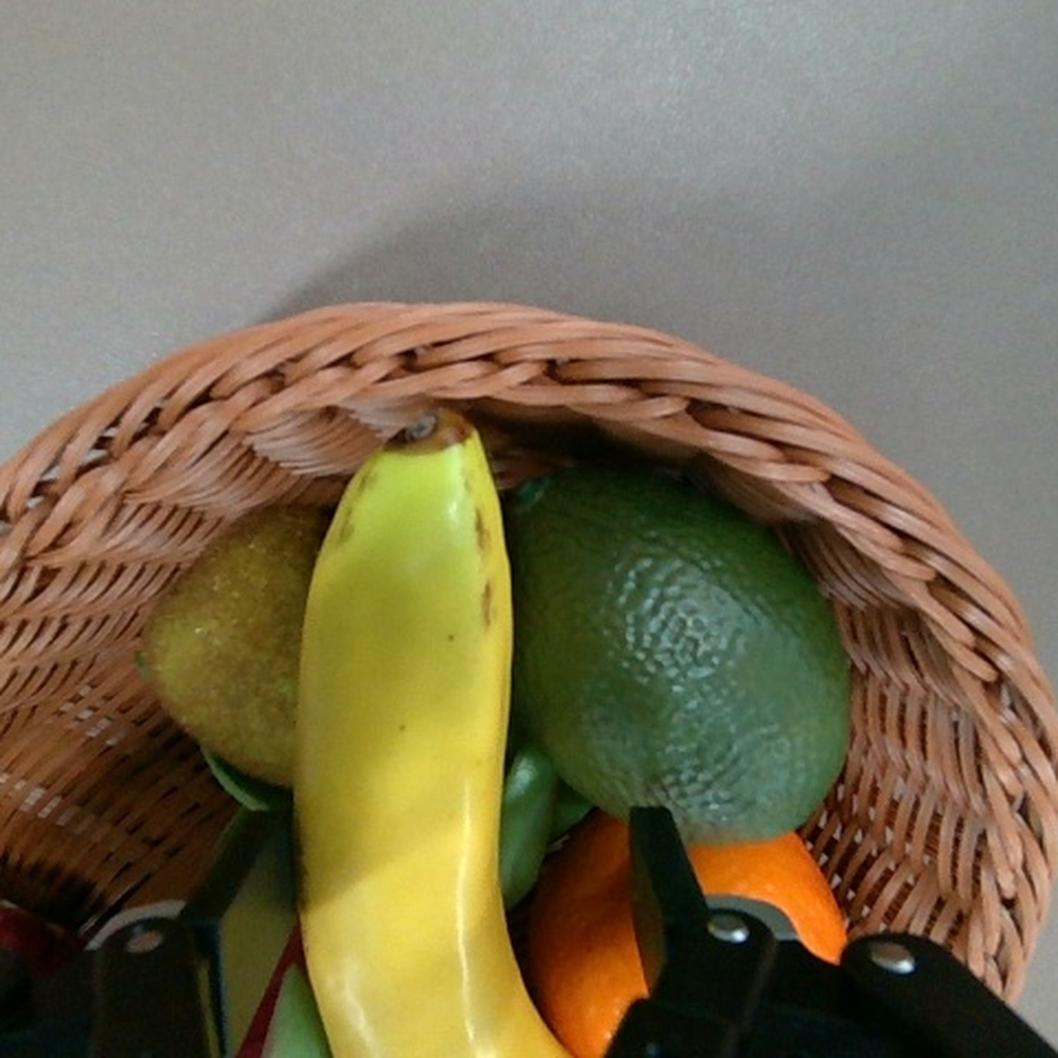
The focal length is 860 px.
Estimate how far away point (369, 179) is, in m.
0.19
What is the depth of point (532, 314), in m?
0.14
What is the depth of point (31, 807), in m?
0.24
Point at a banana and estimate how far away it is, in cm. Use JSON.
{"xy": [402, 728], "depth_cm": 13.5}
